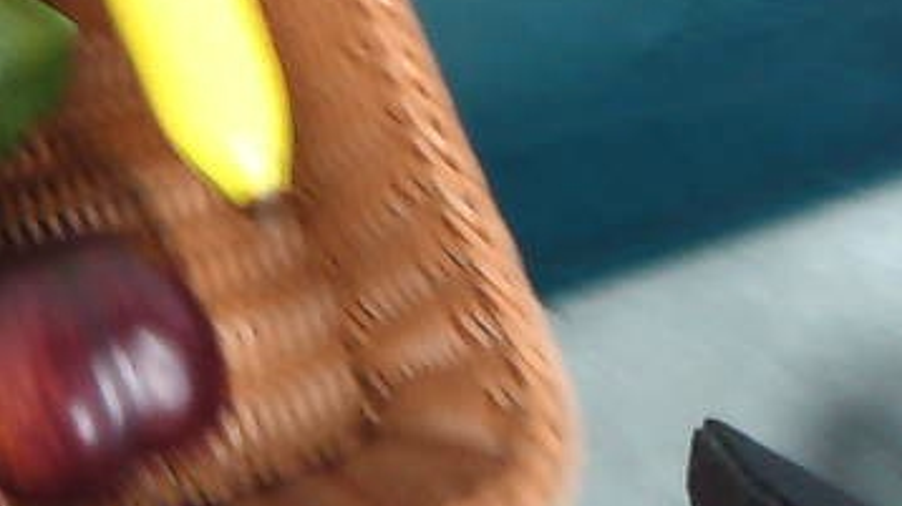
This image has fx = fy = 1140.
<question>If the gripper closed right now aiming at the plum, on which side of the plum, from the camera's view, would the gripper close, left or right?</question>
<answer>right</answer>
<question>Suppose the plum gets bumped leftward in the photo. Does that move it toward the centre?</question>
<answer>no</answer>
